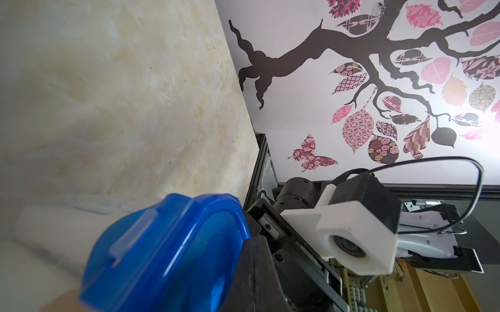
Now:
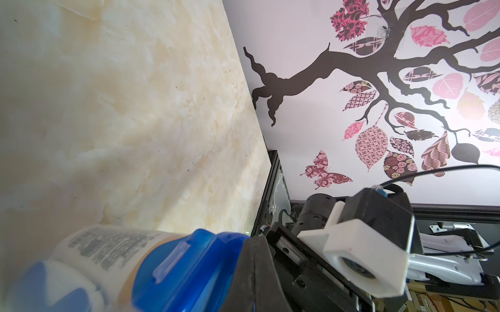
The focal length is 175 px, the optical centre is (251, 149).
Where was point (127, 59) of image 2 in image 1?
[83, 33]
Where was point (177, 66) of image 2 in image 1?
[150, 42]
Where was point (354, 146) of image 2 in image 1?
[341, 129]
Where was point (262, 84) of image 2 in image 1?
[250, 63]
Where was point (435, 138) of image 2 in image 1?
[418, 122]
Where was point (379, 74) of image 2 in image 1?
[370, 56]
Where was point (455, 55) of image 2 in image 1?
[446, 38]
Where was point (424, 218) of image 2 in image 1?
[399, 196]
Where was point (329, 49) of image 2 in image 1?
[321, 26]
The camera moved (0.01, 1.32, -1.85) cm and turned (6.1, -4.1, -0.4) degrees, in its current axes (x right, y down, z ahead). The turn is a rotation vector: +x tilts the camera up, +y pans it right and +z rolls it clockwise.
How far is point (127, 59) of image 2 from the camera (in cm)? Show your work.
Same point in image 1: (83, 33)
Lens distortion: small, but non-square pixels can throw off triangulation
Depth by eye: about 19.5 cm
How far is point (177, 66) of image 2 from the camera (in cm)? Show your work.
Same point in image 1: (150, 42)
Lens distortion: small, but non-square pixels can throw off triangulation
Depth by eye: about 26.1 cm
